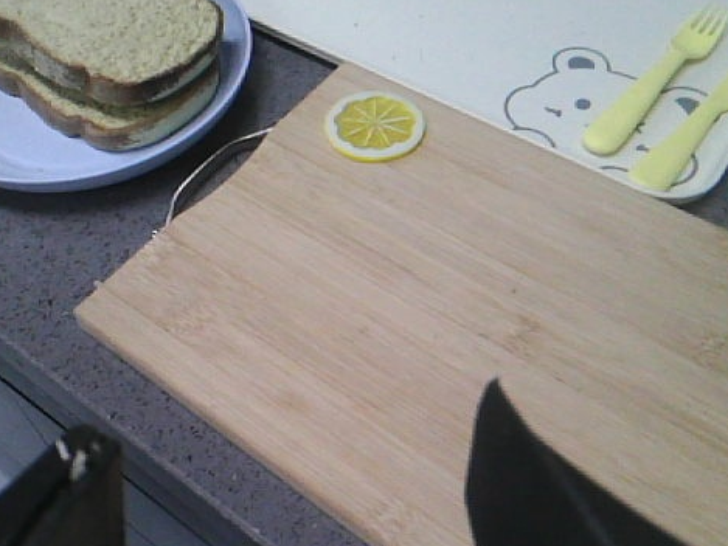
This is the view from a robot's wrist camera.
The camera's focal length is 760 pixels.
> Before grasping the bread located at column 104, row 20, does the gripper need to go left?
Yes.
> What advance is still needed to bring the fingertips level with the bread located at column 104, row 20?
The remaining forward travel before the fingers are even with the bread located at column 104, row 20 is 37.8 cm.
